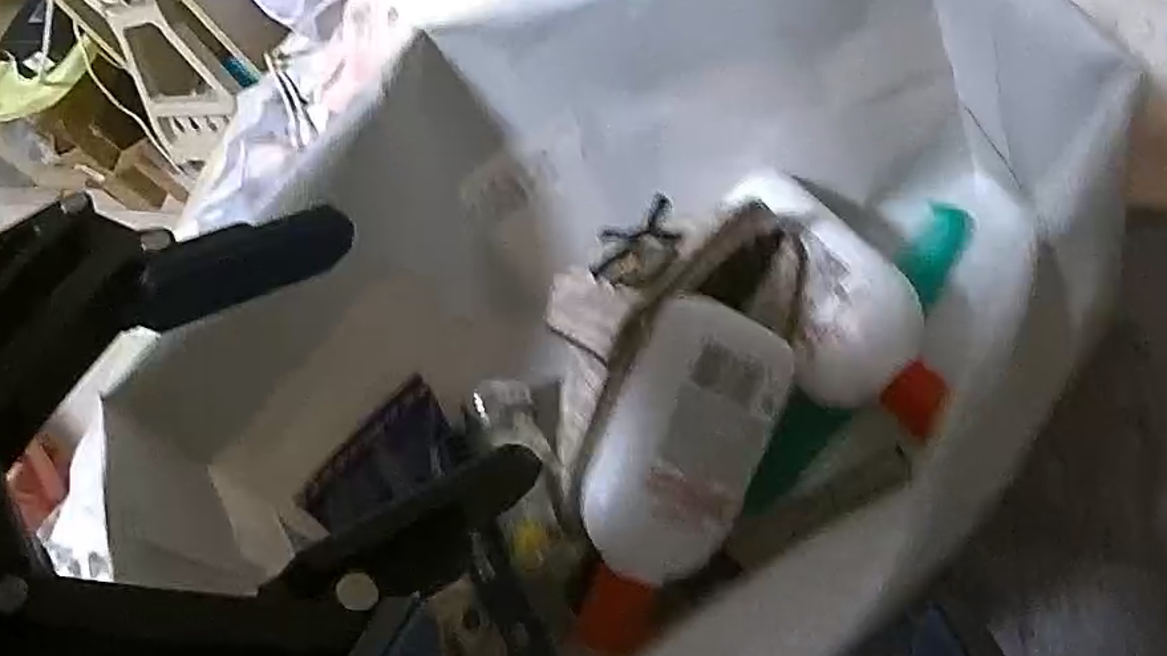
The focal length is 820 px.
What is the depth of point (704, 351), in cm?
27.6
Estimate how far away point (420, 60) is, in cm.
27.3
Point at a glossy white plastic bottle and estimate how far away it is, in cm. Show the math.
Pixel: (688, 426)
Endpoints: (593, 447), (738, 514)
Span in pixels = √((738 - 593)² + (514 - 447)²) = 160 px
Actual span ≈ 5.5 cm
Distance from the camera = focal length · actual span / span in pixels = 820 · 5.5 / 160 = 28.2 cm
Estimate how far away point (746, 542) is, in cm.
29.7
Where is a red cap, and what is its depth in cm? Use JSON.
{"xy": [614, 630], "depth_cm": 28.1}
